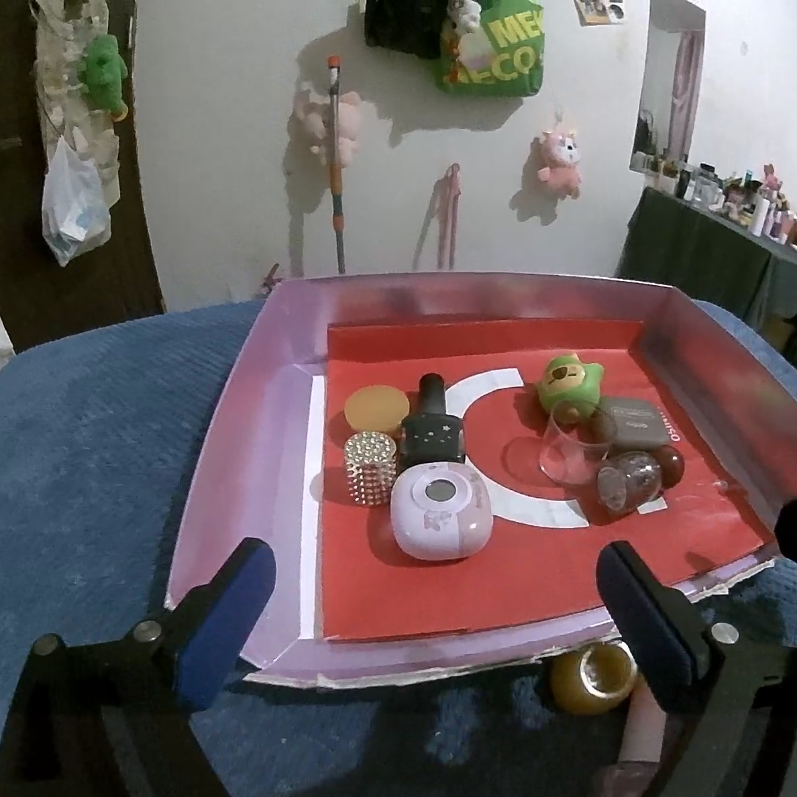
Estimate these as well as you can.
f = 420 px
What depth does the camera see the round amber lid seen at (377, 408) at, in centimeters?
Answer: 23.7 cm
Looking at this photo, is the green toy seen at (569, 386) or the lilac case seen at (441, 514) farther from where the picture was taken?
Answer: the green toy
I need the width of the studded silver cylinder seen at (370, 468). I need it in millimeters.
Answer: 24 mm
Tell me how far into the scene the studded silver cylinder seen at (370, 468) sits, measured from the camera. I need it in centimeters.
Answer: 19.2 cm
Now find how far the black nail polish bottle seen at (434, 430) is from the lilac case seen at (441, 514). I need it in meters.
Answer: 0.059 m
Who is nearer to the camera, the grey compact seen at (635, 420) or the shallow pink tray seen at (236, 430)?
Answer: the shallow pink tray
